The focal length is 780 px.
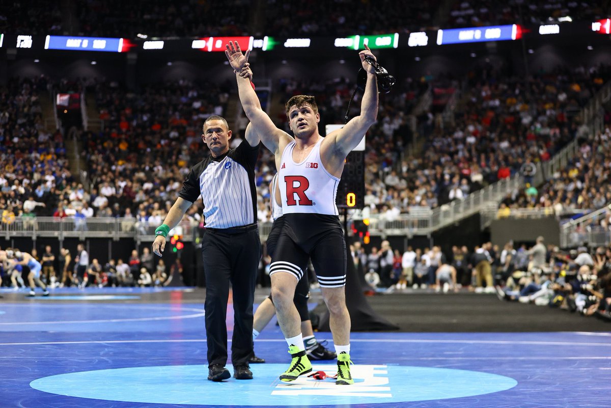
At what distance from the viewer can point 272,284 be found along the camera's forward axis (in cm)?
620

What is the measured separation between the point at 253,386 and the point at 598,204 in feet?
76.3

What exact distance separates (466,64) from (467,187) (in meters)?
14.2

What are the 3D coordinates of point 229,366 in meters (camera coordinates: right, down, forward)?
(-0.74, 1.58, 7.55)

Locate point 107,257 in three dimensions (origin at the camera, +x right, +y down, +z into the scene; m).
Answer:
(-7.90, 2.15, 31.11)

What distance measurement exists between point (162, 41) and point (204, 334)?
112 feet

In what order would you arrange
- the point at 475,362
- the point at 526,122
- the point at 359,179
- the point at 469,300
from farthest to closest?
1. the point at 526,122
2. the point at 469,300
3. the point at 359,179
4. the point at 475,362

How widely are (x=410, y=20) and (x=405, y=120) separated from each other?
6.80 m

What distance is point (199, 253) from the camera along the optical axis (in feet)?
94.6

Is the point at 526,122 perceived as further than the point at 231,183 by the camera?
Yes

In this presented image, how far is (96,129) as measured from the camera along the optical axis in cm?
3991

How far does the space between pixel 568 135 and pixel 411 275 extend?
10911mm

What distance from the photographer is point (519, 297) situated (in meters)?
20.7

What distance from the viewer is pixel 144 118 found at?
133 ft

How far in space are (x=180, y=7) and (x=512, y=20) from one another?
18.6m

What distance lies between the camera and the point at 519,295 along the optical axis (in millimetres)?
20906

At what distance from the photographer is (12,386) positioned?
593 centimetres

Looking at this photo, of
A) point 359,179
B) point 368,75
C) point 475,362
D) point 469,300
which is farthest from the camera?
point 469,300

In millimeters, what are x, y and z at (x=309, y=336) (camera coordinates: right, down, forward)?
(45, 1359, 8008)

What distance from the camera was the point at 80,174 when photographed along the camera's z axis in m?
35.0

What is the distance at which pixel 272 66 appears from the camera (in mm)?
45312

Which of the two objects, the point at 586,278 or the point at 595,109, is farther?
the point at 595,109

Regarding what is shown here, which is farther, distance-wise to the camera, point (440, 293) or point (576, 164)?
point (576, 164)
